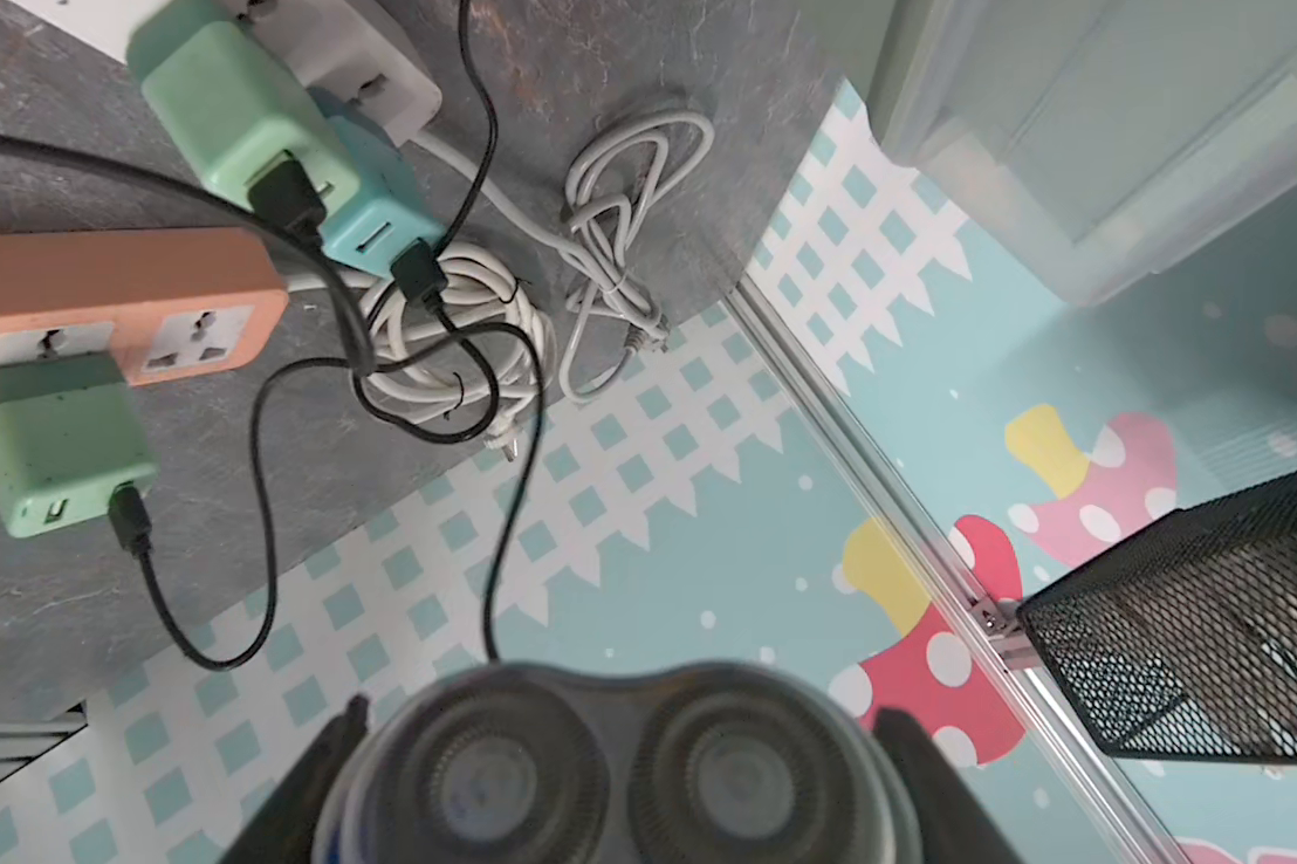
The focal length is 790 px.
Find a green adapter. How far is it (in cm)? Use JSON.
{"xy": [59, 444], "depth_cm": 24.4}
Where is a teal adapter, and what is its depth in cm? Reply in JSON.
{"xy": [379, 225], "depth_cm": 23.0}
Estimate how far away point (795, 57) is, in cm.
49.5
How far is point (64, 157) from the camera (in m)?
0.23
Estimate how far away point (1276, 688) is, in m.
0.34
